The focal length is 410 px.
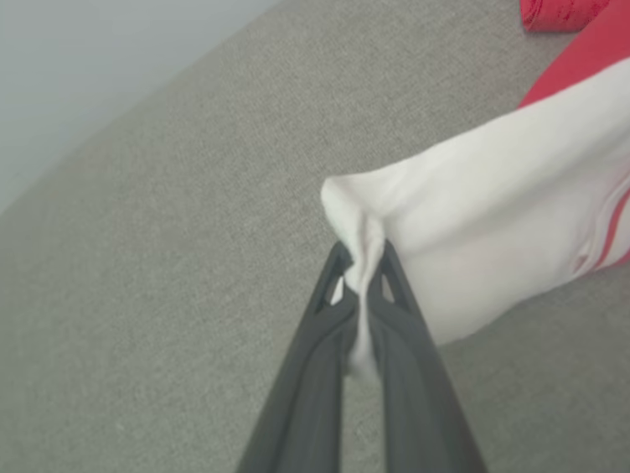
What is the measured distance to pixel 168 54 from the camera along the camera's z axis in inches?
19.86

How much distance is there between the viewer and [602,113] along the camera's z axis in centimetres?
10.5

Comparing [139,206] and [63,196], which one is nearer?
[139,206]

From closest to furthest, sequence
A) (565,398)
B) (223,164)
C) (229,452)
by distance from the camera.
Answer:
(565,398), (229,452), (223,164)

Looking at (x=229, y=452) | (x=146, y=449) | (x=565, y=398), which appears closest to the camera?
(x=565, y=398)

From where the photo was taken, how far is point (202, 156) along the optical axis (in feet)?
0.957

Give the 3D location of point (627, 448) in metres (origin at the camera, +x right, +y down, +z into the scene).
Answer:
(0.112, 0.077, 0.133)

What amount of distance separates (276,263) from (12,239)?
0.276 meters

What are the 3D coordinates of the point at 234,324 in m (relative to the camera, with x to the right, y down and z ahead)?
(-0.041, 0.045, 0.222)

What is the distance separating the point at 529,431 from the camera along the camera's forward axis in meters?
0.147

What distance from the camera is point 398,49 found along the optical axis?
0.247 meters

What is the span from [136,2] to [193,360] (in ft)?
1.337

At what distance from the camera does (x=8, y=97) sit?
0.488 meters

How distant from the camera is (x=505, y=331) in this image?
0.530ft

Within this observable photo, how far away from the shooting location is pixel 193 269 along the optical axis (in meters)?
0.251

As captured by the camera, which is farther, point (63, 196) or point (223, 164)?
point (63, 196)

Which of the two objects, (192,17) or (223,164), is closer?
(223,164)

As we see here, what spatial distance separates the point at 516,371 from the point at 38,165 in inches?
23.96

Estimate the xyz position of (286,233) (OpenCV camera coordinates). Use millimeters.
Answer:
(-15, -2, 229)

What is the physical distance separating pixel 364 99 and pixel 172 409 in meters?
0.198

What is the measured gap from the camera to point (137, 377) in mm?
239

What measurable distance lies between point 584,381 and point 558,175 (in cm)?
8.6

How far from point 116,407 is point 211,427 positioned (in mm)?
66
